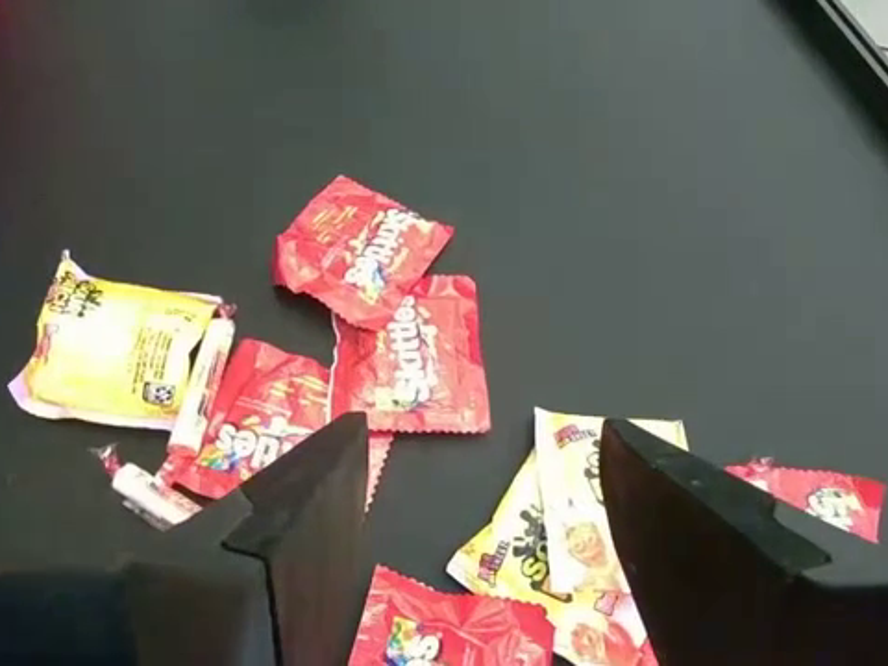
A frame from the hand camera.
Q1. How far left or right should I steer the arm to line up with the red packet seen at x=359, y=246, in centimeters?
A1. Left by 5.0 cm.

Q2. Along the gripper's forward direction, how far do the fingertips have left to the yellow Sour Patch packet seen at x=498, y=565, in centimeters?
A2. 9.6 cm.

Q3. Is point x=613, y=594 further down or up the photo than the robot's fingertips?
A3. Down.

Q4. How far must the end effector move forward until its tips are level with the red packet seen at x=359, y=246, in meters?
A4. 0.201 m.

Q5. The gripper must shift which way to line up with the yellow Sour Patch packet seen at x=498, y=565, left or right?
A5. Right.

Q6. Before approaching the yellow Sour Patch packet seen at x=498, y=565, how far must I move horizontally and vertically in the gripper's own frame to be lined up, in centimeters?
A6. Right by 1.3 cm, down by 11.4 cm.

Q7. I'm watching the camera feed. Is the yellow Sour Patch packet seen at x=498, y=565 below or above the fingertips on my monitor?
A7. Below.

